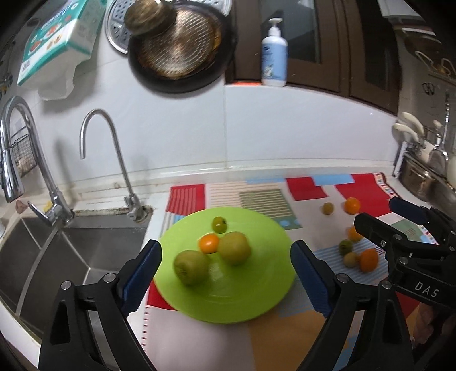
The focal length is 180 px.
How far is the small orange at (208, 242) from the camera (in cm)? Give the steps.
True size ≈ 3.1 cm
Edges: (208, 233), (208, 253)
Size in the image = 253 - 233 = 20 px
Distance from the camera = focal length × true size / size in the image = 180 × 3.1 / 20 = 27.9 cm
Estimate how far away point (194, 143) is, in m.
0.401
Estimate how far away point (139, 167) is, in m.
0.417
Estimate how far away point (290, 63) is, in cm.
35.7
